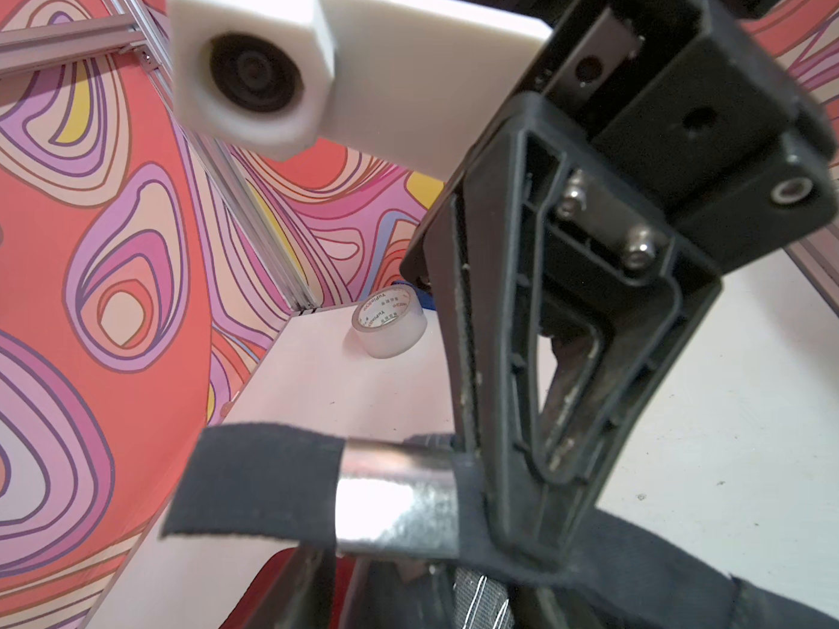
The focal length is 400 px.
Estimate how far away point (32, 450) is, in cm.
42.2
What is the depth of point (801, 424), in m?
0.305
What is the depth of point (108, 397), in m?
0.493
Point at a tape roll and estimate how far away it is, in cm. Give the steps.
Position in the image: (387, 318)
Opposite edges: (358, 338), (421, 306)
Apparent span = √((421 − 358)² + (338 − 306)²) = 71 px
Physical span ≈ 9.4 cm
Depth = focal length × physical span / apparent span = 400 × 9.4 / 71 = 53.0 cm
